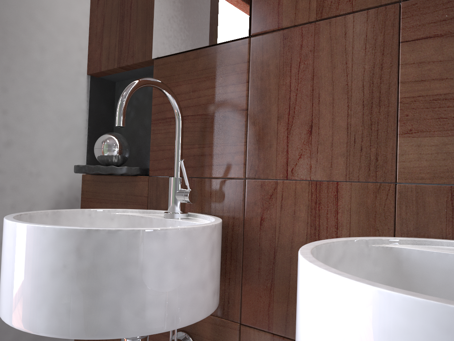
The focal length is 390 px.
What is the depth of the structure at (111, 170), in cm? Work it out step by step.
Edges: (73, 169), (149, 171)
Real size ≈ 22.1 cm
Size in the image = sqrt((149 - 73)^2 + (171 - 169)^2) = 76 px
Distance from the camera = focal length * real size / size in the image = 390 * 22.1 / 76 = 113.4 cm
